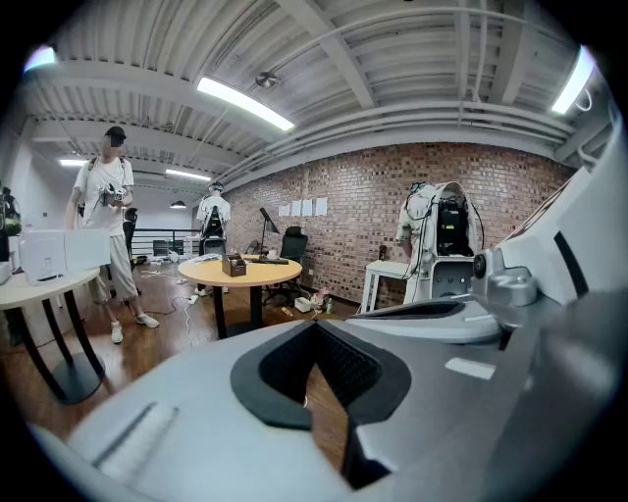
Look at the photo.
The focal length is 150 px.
| the surface at (242, 173) depth estimate | 3.9 meters |
| distance the surface at (230, 317) to the table at pixel (230, 276) | 1.2 meters |
| distance from camera to the table at pixel (230, 276) | 0.8 meters |
| sensor-to-surface at (354, 289) distance | 2.2 meters |
| less depth (the surface at (403, 200) vs the surface at (288, 237)) | the surface at (403, 200) |
| sensor-to-surface at (274, 200) distance | 3.2 meters |
